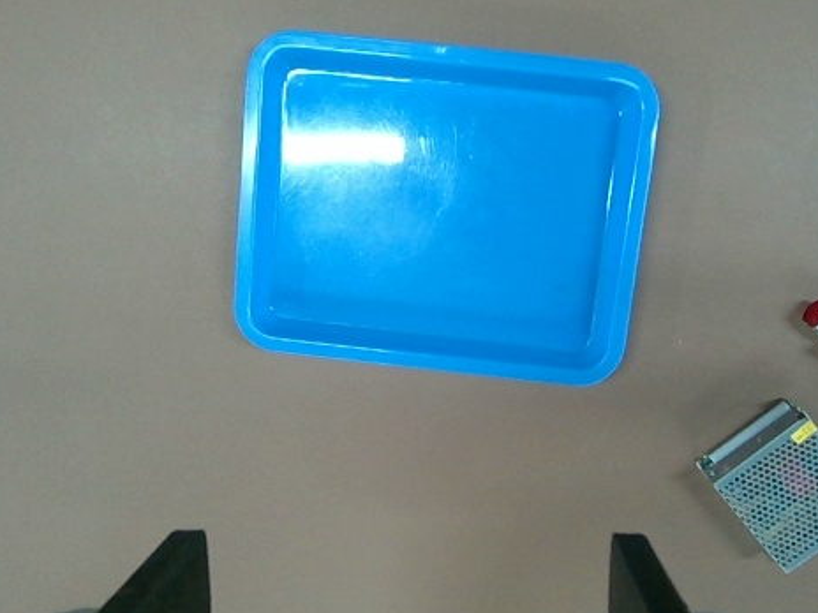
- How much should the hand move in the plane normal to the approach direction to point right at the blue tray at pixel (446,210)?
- 0.5 centimetres to the right; 11.3 centimetres up
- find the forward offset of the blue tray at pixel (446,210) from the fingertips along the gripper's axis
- around 43.5 centimetres
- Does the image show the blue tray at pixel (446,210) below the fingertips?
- no
